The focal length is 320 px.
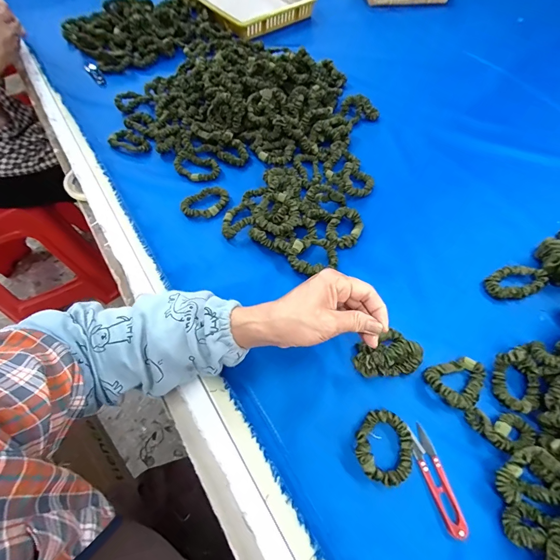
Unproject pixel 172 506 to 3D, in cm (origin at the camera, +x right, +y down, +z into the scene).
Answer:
(-15.3, 32.2, 45.7)

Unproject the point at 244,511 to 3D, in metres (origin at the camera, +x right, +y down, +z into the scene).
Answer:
(-0.034, 0.224, 0.311)

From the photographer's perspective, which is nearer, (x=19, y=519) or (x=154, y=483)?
(x=19, y=519)

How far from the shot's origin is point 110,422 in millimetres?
1089

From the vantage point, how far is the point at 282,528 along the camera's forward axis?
1.012ft

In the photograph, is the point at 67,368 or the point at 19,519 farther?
the point at 67,368

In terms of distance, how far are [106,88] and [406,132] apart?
70.3 cm

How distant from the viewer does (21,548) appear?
171mm

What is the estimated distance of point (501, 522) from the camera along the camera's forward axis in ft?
1.03

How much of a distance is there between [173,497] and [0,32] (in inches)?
41.72

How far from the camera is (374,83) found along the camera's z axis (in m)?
0.77

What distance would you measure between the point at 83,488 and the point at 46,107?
31.48 inches

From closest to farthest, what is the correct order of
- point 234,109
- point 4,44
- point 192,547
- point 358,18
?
point 192,547, point 234,109, point 4,44, point 358,18

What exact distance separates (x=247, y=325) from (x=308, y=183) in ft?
1.12

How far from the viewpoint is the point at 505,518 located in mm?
314

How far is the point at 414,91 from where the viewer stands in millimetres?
761

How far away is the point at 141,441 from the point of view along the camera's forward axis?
1059 millimetres

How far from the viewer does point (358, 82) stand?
75.8 cm

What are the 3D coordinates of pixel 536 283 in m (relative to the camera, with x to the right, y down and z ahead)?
(0.354, 0.005, 0.443)

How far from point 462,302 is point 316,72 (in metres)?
0.55

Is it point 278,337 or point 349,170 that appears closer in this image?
point 278,337

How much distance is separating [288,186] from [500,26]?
928mm

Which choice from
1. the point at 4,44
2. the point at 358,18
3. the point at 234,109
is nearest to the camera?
the point at 234,109
